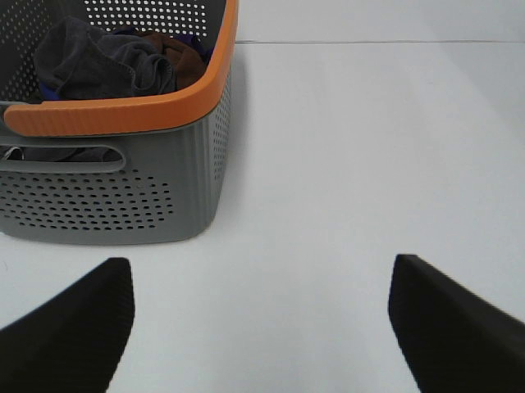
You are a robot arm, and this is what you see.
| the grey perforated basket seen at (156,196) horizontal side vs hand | Left |
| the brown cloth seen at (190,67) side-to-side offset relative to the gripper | Left by 7.9 cm |
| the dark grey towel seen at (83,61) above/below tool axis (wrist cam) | Up by 3.4 cm |
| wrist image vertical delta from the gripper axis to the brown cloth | Up by 2.4 cm |
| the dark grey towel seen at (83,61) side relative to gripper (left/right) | Left |
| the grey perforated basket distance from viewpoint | 35.9 cm |
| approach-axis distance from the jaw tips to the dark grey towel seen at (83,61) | 36.5 cm |
